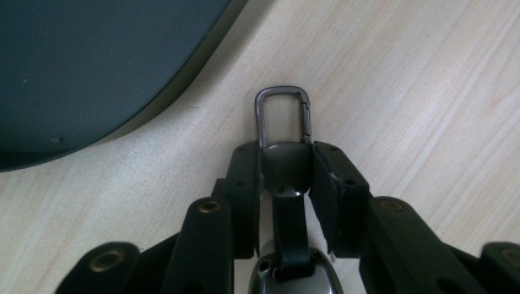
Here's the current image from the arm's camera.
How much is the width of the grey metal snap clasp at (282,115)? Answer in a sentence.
For the grey metal snap clasp at (282,115), the width is 0.8 inches.
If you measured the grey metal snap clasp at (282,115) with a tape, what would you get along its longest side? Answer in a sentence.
The span of the grey metal snap clasp at (282,115) along its longest direction is 1.7 inches.
